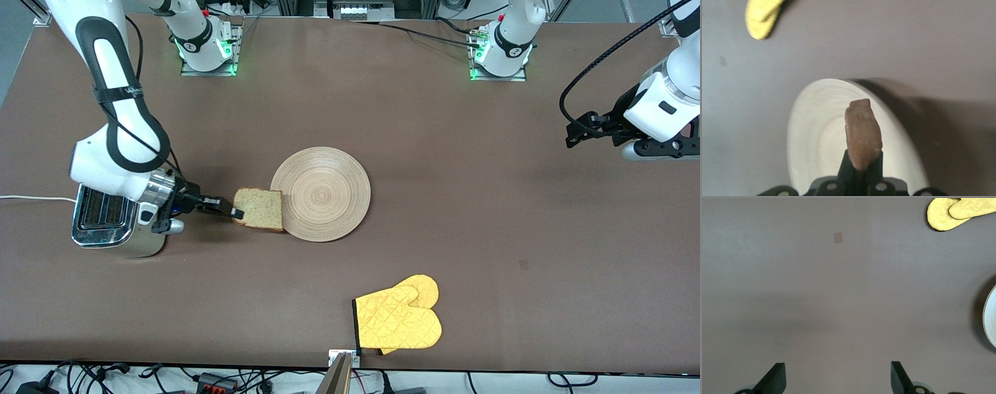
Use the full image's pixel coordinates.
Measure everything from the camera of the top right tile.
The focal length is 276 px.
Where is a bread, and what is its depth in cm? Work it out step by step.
Position in the image: (863, 133)
Endpoints: (845, 137), (880, 132)
Size in pixels = √((880 - 845)² + (137 - 132)²) = 35 px
Real size ≈ 2.1 cm
Depth = focal length · real size / size in pixels = 276 · 2.1 / 35 = 16.6 cm
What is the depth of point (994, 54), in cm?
26.6
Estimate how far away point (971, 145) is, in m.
0.291
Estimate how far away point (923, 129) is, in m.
0.332
